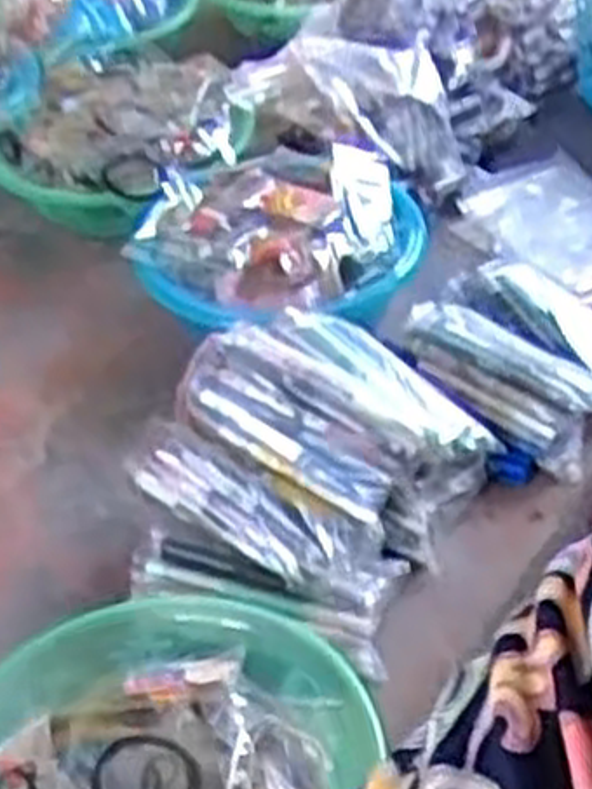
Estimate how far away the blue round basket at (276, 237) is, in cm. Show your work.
Edges: (126, 249), (426, 237)
Physical size ≈ 23.8 cm
Size in pixels = √((426 − 126)² + (249 − 237)²) = 300 px
Focal length ≈ 1360 px
Depth = focal length × physical size ÷ size in pixels = 1360 × 23.8 ÷ 300 = 107.9 cm
